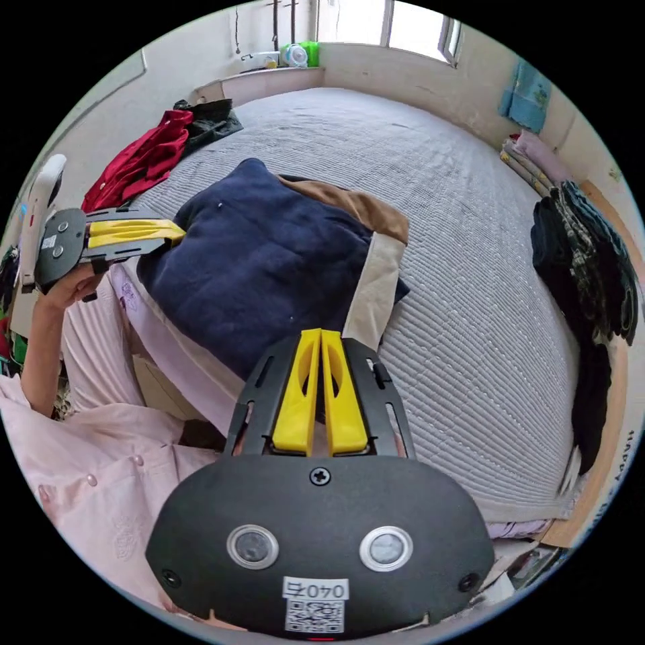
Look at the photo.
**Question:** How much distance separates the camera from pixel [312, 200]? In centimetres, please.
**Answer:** 18.2 centimetres.

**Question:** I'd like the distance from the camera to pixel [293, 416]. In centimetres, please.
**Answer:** 6.7 centimetres.

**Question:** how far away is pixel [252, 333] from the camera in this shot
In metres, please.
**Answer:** 0.152 metres.

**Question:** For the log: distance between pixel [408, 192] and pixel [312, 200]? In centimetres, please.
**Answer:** 21.8 centimetres.

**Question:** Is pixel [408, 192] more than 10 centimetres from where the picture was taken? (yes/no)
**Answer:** Yes.

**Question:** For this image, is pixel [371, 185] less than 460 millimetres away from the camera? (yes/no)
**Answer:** Yes.

